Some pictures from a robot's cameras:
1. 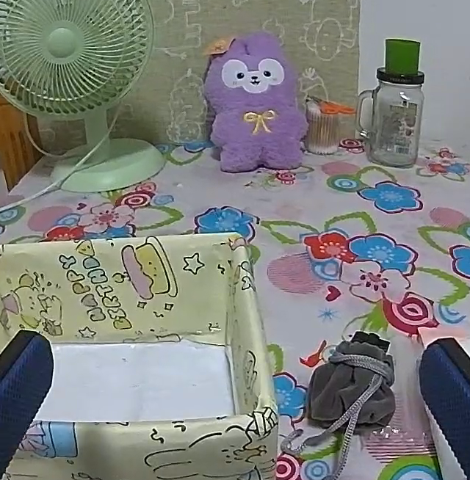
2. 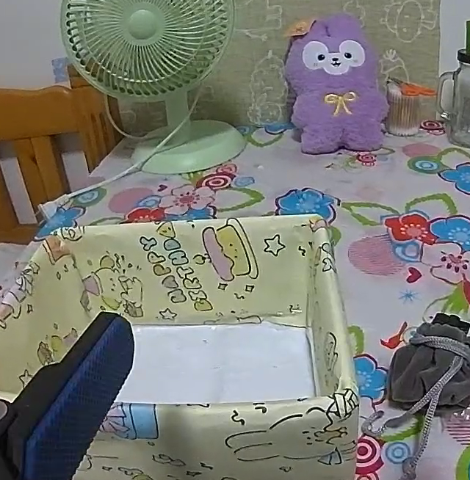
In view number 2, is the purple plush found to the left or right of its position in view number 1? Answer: right
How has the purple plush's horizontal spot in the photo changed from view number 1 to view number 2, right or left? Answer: right
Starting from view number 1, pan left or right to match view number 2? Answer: left
